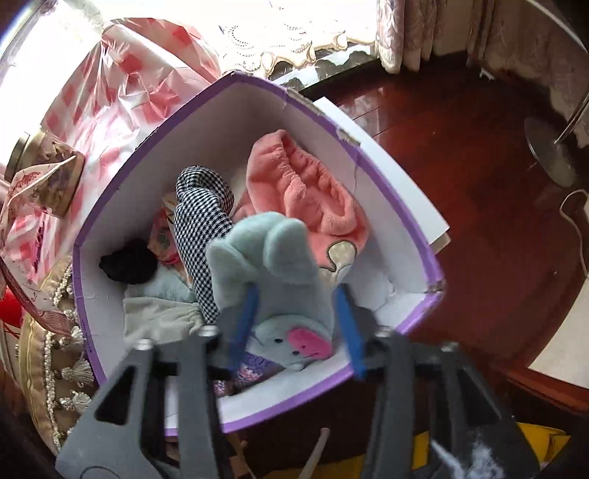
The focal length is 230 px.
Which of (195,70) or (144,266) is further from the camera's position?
(195,70)

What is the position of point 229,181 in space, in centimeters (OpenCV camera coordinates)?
(-8.5, -5.9, 26.7)

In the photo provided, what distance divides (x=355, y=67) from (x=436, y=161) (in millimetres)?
581

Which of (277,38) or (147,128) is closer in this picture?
(147,128)

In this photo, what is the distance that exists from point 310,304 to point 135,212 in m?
0.278

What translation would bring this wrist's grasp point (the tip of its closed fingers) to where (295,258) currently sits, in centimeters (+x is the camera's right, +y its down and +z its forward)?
(-0.3, -2.0, 0.0)

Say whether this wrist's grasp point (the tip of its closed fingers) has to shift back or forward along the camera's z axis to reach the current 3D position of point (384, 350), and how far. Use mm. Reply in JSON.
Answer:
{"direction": "back", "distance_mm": 62}

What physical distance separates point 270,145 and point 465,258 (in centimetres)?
76.6

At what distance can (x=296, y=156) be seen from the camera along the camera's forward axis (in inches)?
8.63

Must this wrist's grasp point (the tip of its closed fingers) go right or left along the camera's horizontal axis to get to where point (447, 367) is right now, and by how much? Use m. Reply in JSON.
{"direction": "right", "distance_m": 0.049}

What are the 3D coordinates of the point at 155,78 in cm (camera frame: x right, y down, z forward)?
(-21.0, -22.2, 22.8)

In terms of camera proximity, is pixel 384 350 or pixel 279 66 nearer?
pixel 384 350

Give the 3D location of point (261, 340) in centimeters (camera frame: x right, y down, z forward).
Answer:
(-2.8, 8.3, 15.5)

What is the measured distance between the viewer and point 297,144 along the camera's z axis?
0.231 metres

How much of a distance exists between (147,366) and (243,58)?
38.79 inches

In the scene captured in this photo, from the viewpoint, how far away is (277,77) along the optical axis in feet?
3.051

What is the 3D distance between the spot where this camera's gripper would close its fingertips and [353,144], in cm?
11.1

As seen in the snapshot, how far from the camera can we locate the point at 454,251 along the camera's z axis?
2.132 ft

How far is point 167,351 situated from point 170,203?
10.19 inches

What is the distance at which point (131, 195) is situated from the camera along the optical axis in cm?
24.2

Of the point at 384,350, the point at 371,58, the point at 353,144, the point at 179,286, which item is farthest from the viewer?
the point at 371,58

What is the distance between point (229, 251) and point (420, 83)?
47.57 inches

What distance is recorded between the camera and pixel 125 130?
0.828 ft

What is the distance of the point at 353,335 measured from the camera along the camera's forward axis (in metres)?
0.077

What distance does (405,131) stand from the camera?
0.798 meters

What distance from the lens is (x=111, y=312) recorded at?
20.8 centimetres

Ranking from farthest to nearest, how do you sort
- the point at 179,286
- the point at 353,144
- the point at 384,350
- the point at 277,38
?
1. the point at 277,38
2. the point at 179,286
3. the point at 353,144
4. the point at 384,350
